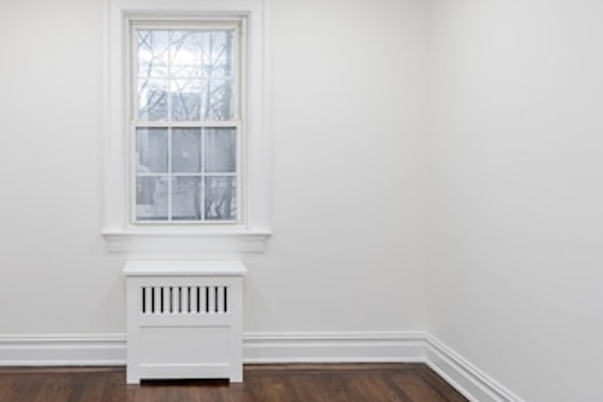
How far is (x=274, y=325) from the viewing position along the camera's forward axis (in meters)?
3.88

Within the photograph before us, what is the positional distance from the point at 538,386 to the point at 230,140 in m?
2.16

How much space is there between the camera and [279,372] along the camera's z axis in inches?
147

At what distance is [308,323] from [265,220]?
719 mm

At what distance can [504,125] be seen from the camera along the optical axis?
3124 millimetres

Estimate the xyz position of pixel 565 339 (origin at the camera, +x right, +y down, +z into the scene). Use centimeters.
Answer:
(106, 56, 272)

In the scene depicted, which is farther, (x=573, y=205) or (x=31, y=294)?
(x=31, y=294)

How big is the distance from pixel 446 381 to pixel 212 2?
2.67 metres

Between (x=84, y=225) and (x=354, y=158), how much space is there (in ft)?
5.78

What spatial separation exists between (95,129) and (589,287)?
2.69 meters

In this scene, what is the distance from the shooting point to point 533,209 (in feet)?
9.53

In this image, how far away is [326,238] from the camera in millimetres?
3903

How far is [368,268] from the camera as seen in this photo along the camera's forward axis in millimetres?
3972

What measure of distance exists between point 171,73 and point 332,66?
1.04 metres

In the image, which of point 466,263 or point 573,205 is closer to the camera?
point 573,205

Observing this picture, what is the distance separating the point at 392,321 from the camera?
4032 mm

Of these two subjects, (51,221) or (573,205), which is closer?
(573,205)

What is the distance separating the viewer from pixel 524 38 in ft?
9.66

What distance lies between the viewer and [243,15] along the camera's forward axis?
3749 mm

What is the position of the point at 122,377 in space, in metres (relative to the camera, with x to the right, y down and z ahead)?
(-1.08, 1.06, 3.49)

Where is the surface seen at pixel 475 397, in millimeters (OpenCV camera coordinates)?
(891, 1035, 3443)
